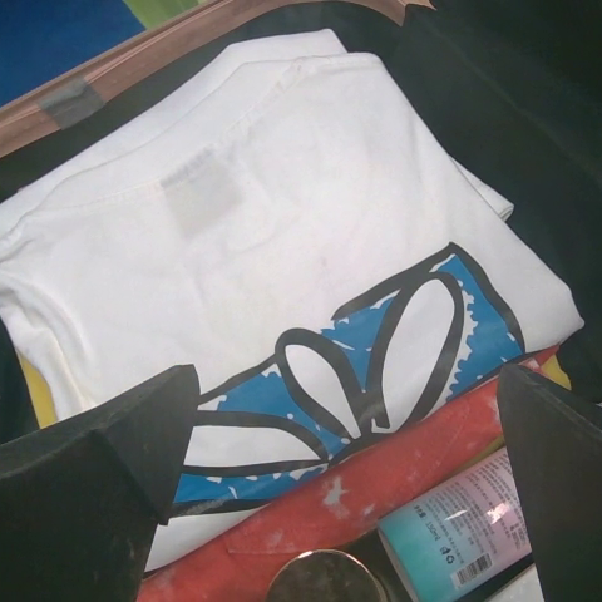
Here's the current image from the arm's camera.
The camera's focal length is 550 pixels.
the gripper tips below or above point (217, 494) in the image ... above
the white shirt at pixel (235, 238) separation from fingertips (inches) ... 6
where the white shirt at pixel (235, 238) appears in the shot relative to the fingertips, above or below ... above
